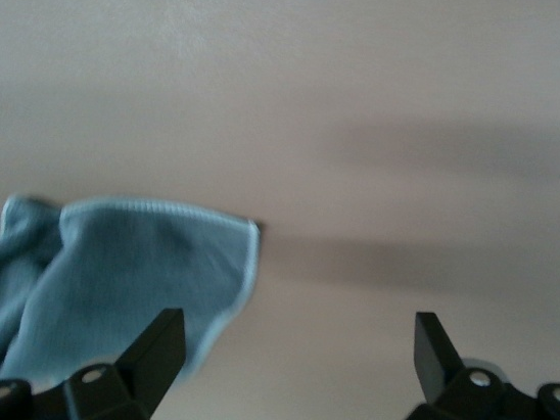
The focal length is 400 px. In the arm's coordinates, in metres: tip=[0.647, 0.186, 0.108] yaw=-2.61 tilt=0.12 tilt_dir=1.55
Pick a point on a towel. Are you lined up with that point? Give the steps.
Towel: pixel (92, 267)
Where the gripper would land: (322, 227)
Gap right in the image: about -0.145 m
Gap up in the image: about -0.016 m
Image right, in the arm's axes = (cos(yaw), sin(yaw)) = (cos(-2.61), sin(-2.61)) = (-0.862, -0.507)
Image up, in the arm's axes = (-sin(yaw), cos(yaw)) = (0.507, -0.862)
Move = gap right * image right + gap up * image up = -0.145 * (-0.862, -0.507) + (-0.016) * (0.507, -0.862) = (0.117, 0.087) m
New position = tip + move = (0.647, 0.186) + (0.117, 0.087) = (0.764, 0.273) m
Length of the move = sqrt(0.117^2 + 0.087^2) = 0.146 m
Lined up (within 0.02 m)? 0.146 >= 0.02, so no
